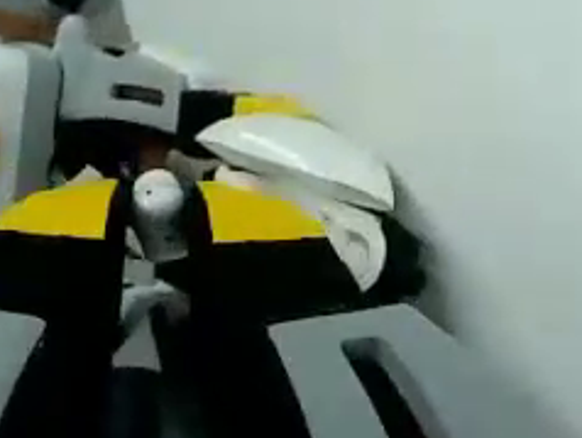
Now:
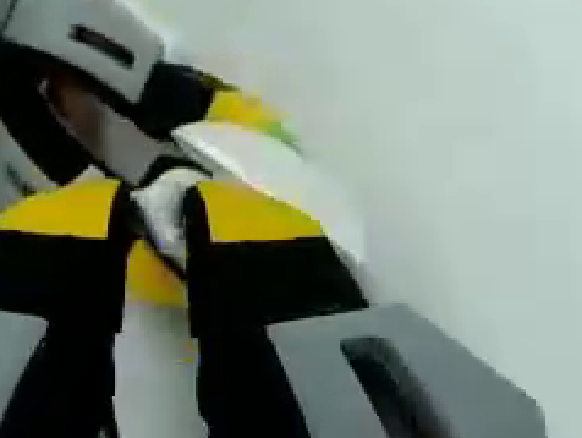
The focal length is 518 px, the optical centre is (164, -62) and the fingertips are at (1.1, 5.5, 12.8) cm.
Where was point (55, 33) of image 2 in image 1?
[100, 98]
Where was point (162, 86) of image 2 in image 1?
[191, 111]
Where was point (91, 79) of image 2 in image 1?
[138, 127]
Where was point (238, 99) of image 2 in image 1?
[259, 100]
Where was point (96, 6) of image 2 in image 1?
[126, 64]
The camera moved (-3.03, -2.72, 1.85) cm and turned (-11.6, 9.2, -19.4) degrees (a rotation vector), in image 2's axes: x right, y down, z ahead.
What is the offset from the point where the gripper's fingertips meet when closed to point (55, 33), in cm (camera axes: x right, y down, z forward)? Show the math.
Same point in image 1: (100, 98)
Lens distortion: small
Corrected for the turn = (100, 98) rotated by (11.6, -9.2, 19.4) degrees = (-15, -50)
Parallax in y = -50 - 33 = -83 px
Pixels from centre = -50 - (-62) = 12 px
Depth = (focal length × move down - pixels from centre × move ahead) / parallax = (518 × (-2.72) - 12 × 1.85) / (-83) = (-1408.96 - 22.2) / (-83) = -1431.16 / (-83) = 17.2 cm
Right of the camera = (x - centre x) × depth / focal length = (55 - 164) × 17.2 / 518 = -3.6 cm
Down from the camera = (y - centre y) × depth / focal length = (33 - (-62)) × 17.2 / 518 = 3.2 cm
Offset = (right, down, depth) - fingertips = (-3.6, 3.2, 17.2) - (1.1, 5.5, 12.8) = (-4.7, -2.3, 4.4) cm
If I closed now, would that point be between the fingertips? no
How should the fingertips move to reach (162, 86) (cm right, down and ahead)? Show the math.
Same point in image 1: (191, 111)
Lens distortion: small
Corrected for the turn = (191, 111) rotated by (11.6, -9.2, 19.4) degrees = (70, -11)
Parallax in y = -11 - 86 = -97 px
Pixels from centre = -11 - (-62) = 51 px
Depth = (focal length × move down - pixels from centre × move ahead) / parallax = (518 × (-2.72) - 51 × 1.85) / (-97) = (-1408.96 - 94.35) / (-97) = -1503.31 / (-97) = 15.5 cm
Right of the camera ≈ -0.1 cm
Down from the camera ≈ 4.6 cm
Offset = (right, down, depth) - fingertips = (-0.1, 4.6, 15.5) - (1.1, 5.5, 12.8) = (-1.2, -0.9, 2.7) cm
If I closed now, would that point be between the fingertips? no
